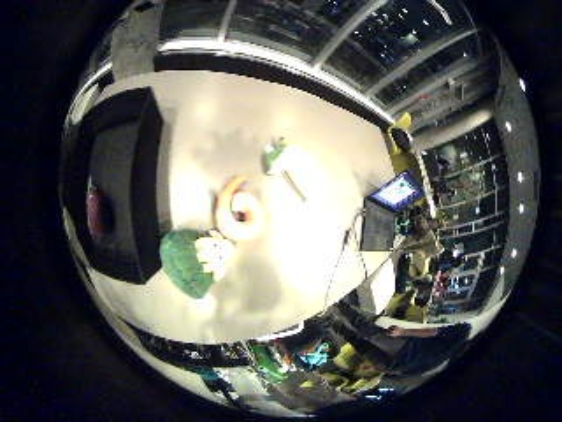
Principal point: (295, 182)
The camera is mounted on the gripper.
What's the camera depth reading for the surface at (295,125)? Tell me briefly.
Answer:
I'd estimate 504 mm.
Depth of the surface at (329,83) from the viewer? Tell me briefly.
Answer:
1515 mm.
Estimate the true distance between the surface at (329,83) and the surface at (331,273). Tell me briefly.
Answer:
About 1954 mm apart.
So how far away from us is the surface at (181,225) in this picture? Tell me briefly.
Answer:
Looks like 237 mm.
